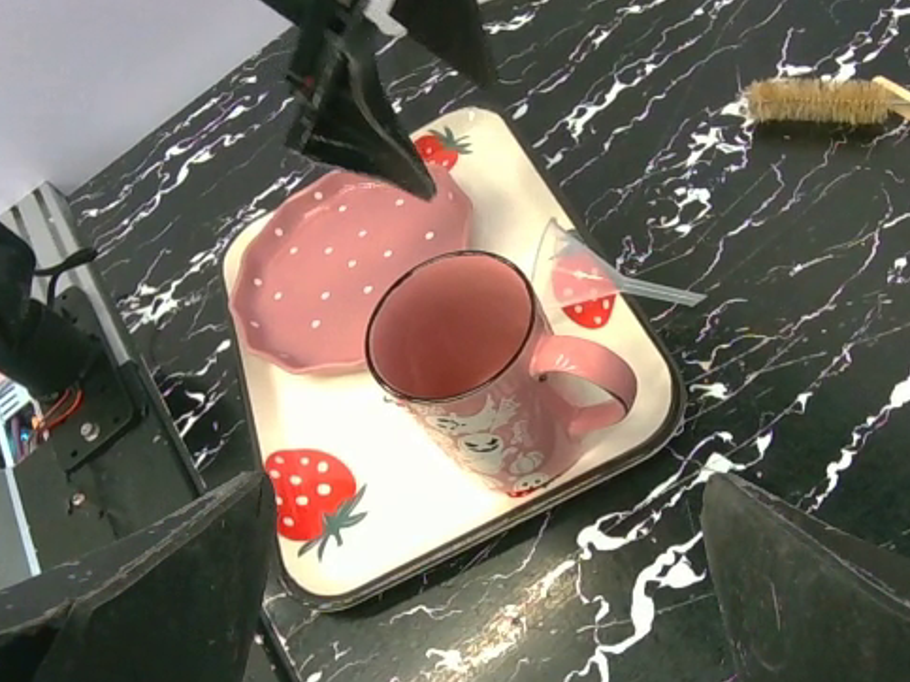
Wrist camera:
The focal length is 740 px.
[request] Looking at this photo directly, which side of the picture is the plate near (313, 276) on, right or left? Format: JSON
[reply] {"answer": "left"}
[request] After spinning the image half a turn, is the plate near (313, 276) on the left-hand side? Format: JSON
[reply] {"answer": "no"}
